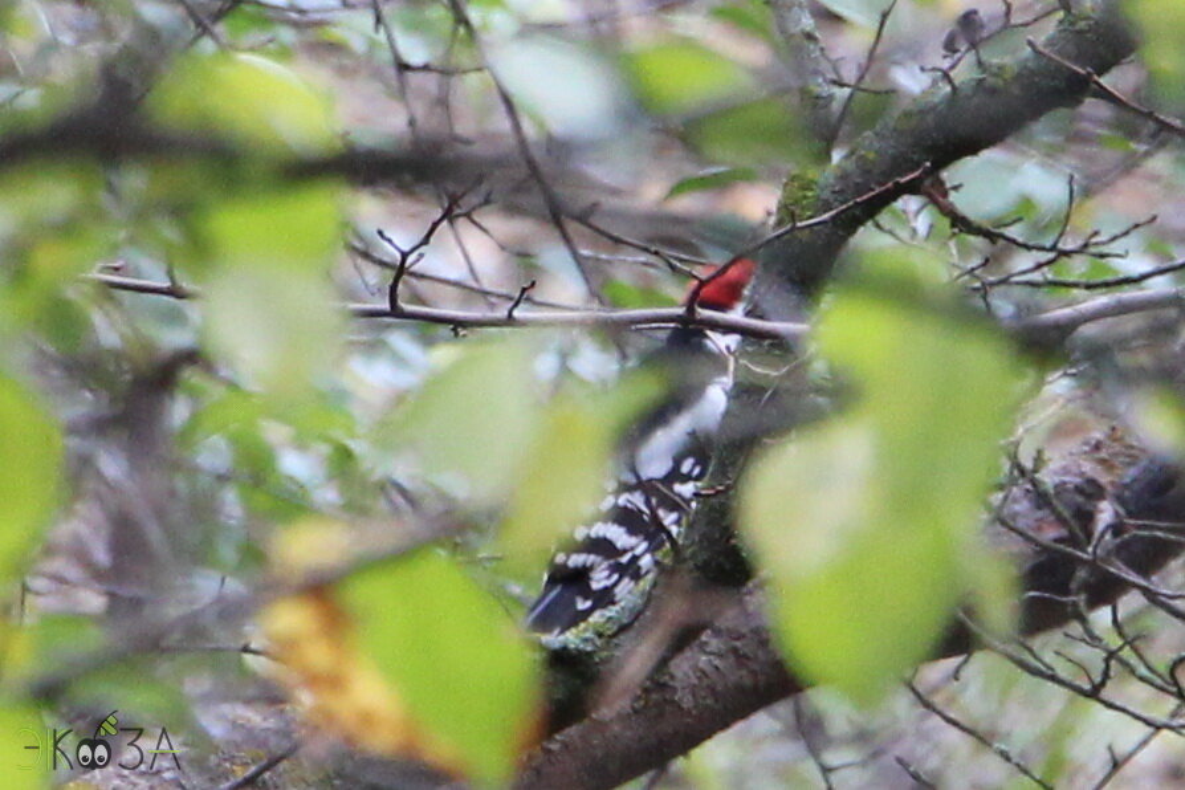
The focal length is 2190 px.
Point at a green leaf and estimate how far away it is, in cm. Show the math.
Pixel: (884, 492)
Opposite edges: (829, 683), (932, 309)
Apparent size = sqrt((932 - 829)^2 + (683 - 309)^2) = 388 px
True size ≈ 7.1 cm
Depth = focal length * true size / apparent size = 2190 * 7.1 / 388 = 40.1 cm
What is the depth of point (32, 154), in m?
0.401
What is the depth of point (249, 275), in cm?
42.0
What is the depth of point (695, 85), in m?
0.449
